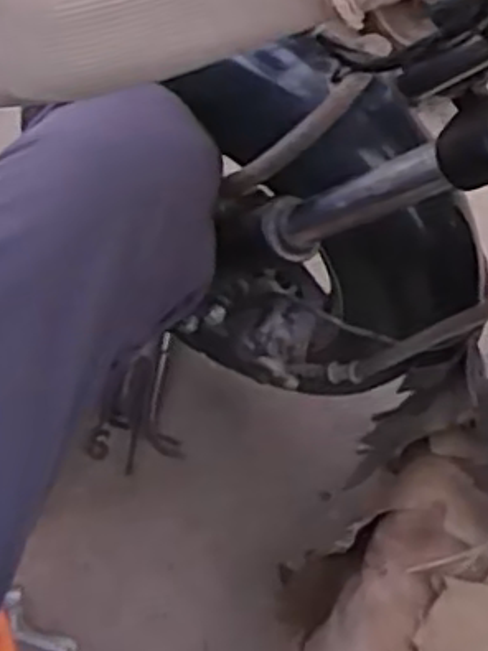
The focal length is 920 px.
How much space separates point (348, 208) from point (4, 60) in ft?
0.803

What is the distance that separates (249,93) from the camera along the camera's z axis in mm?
581

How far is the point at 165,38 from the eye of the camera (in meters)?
0.320

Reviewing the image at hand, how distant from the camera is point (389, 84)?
2.012 feet

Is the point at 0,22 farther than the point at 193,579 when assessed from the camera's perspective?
No

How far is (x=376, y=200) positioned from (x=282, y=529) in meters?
0.520

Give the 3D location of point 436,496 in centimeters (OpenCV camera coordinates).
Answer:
(14.6, 12.9, 72.8)

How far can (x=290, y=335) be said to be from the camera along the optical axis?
2.246ft

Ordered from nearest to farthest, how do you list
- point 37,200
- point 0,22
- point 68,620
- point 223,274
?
point 0,22 → point 37,200 → point 223,274 → point 68,620

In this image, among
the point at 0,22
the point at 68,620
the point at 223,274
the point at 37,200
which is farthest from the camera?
the point at 68,620

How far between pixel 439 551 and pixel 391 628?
2.69 inches

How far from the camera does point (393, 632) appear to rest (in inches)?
26.64

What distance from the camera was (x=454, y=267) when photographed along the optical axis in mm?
614

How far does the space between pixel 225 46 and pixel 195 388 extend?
0.675 metres

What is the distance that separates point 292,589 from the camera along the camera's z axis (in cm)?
78.7

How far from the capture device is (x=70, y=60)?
1.070 ft

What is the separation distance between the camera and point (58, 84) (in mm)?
340

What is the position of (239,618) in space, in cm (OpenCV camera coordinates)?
(-0.5, 27.6, 90.4)

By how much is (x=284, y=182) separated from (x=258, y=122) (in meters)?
0.046

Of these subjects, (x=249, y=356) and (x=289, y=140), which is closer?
(x=289, y=140)

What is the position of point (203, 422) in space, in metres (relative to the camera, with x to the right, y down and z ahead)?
(-0.043, 0.100, 0.972)

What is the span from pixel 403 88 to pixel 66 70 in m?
0.346

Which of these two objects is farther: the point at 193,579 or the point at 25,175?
the point at 193,579
